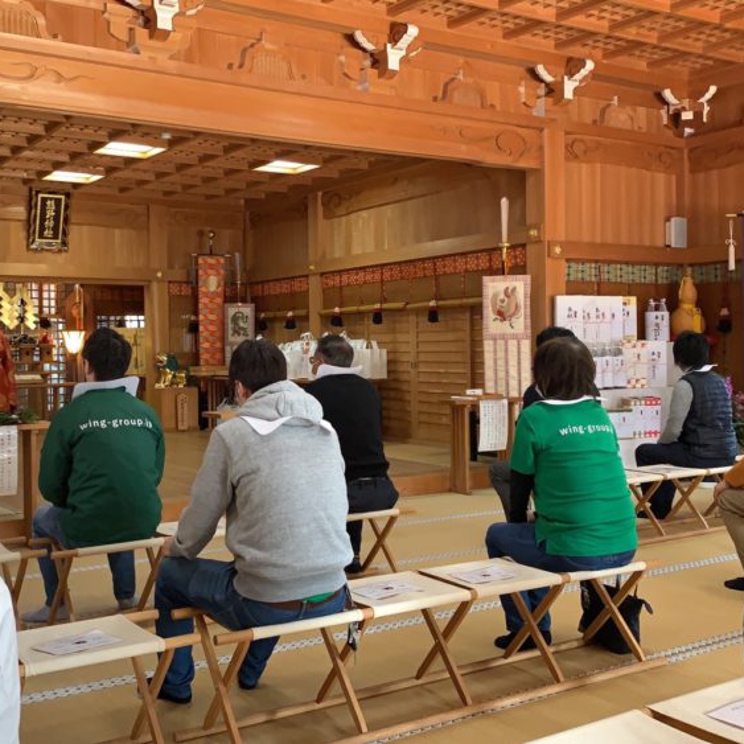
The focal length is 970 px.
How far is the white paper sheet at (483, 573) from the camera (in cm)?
334.0
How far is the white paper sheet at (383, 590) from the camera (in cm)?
318.4
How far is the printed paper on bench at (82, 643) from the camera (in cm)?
267.6
